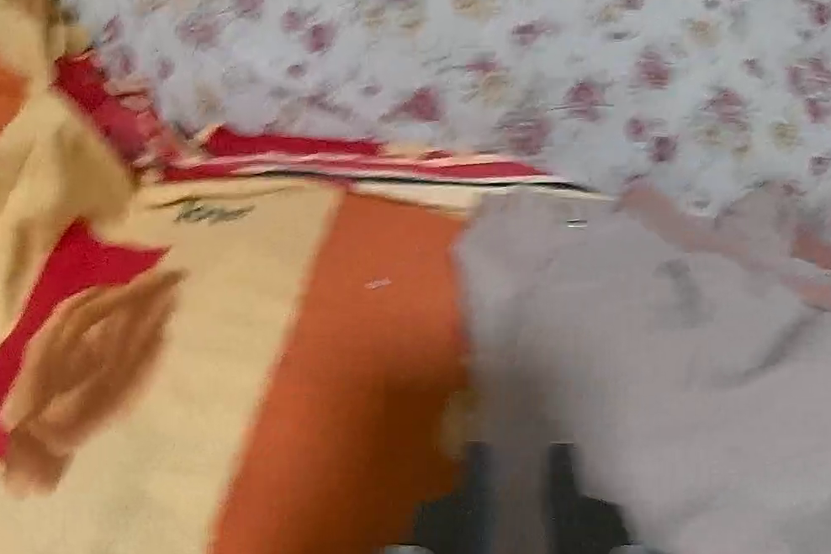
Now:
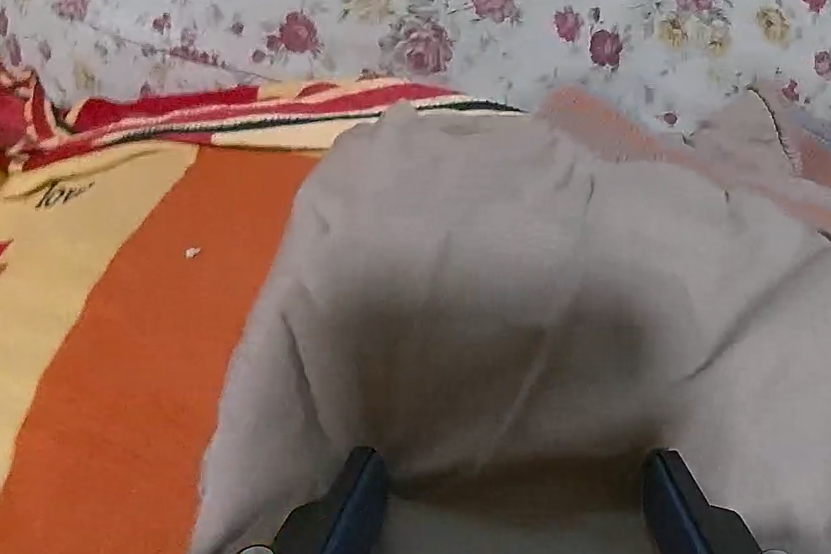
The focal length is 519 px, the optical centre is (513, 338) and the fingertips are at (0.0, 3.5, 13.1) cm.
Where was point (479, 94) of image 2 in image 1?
[566, 175]
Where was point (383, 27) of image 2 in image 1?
[499, 113]
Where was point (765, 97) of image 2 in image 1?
[772, 192]
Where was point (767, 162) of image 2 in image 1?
[770, 245]
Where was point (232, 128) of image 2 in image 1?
[370, 179]
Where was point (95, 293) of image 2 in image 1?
[299, 307]
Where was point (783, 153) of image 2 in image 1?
[781, 237]
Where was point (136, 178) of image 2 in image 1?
[296, 210]
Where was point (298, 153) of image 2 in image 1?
[431, 209]
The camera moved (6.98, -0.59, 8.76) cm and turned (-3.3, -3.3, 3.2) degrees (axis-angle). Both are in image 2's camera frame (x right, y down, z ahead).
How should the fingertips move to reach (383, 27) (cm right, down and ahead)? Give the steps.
Same point in image 1: (499, 113)
Lens distortion: too large to triangulate
Estimated depth ≈ 23.9 cm
Right of the camera ≈ -7.0 cm
Down from the camera ≈ -16.9 cm
Offset = (right, down, depth) - fingertips = (-7.0, -16.9, 23.9) - (0.0, 3.5, 13.1) = (-7.0, -20.4, 10.8) cm
Would the fingertips close on that exact spot? no
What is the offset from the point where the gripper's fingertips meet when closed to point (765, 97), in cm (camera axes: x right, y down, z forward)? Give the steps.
Same point in image 1: (772, 192)
Lens distortion: too large to triangulate
Estimated depth ≈ 24.4 cm
Right of the camera ≈ 14.2 cm
Down from the camera ≈ -13.6 cm
Offset = (right, down, depth) - fingertips = (14.2, -13.6, 24.4) - (0.0, 3.5, 13.1) = (14.2, -17.1, 11.3) cm
Would the fingertips close on that exact spot? no
